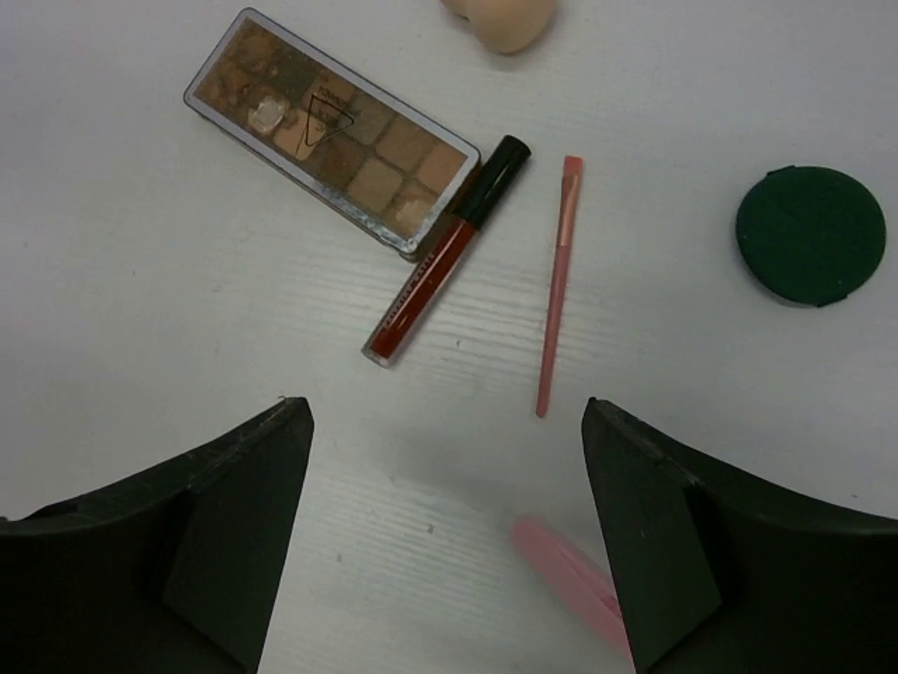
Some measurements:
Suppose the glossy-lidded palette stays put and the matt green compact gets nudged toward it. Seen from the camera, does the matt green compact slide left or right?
Left.
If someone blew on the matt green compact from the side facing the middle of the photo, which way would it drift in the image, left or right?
Right.
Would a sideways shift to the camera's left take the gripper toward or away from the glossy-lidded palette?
Toward.
